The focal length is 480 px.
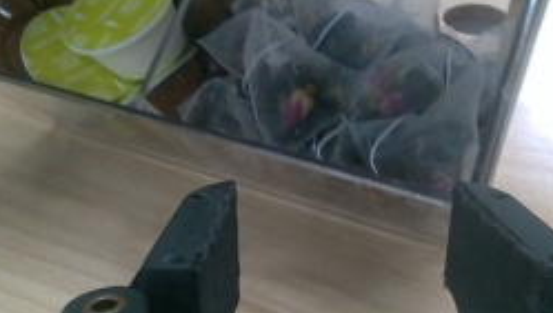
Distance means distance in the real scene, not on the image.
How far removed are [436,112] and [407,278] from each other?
0.08m

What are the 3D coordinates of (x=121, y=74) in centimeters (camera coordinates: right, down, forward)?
(-6.9, -3.6, 22.2)

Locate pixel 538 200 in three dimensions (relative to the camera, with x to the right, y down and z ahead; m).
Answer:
(0.131, 0.022, 0.232)

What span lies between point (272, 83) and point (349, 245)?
0.276 feet

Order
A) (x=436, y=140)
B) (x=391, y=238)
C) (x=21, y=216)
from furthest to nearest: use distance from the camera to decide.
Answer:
(x=21, y=216) → (x=391, y=238) → (x=436, y=140)

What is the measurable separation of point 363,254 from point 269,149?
0.279 ft

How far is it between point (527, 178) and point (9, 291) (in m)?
0.26

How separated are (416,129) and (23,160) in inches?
9.19

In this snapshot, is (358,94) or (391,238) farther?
(391,238)

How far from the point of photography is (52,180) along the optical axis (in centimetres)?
27.9

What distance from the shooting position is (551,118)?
0.903ft

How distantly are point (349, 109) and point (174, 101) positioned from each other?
0.08 meters

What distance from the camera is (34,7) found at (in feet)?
0.83

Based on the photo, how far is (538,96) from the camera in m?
0.29

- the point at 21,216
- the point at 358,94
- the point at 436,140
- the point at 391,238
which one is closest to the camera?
the point at 436,140

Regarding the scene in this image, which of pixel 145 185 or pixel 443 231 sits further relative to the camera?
pixel 145 185

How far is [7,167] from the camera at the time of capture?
0.957ft

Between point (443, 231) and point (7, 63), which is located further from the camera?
point (7, 63)

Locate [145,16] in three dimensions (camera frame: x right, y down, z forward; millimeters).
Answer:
(-54, -57, 207)

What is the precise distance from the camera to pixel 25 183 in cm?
28.0

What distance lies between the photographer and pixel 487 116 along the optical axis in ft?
0.53

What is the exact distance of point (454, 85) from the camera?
0.18 metres

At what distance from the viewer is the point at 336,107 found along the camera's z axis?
19.6 cm
